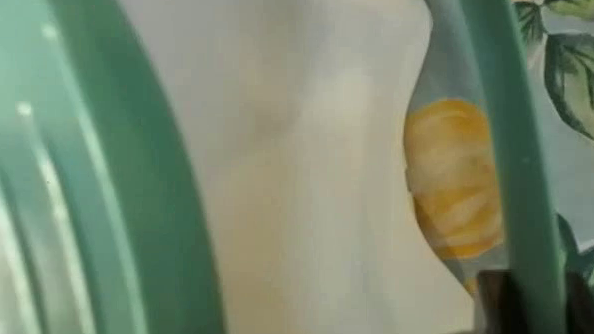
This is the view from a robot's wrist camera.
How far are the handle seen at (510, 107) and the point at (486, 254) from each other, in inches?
My estimate is 6.9 inches.
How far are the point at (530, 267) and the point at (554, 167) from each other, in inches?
My estimate is 6.4 inches.
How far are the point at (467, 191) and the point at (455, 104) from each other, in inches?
My estimate is 1.5 inches.
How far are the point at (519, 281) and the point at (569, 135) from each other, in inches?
My estimate is 6.4 inches.
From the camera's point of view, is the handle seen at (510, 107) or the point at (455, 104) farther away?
Farther: the point at (455, 104)
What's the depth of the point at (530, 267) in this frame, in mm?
Its depth is about 147 millimetres.
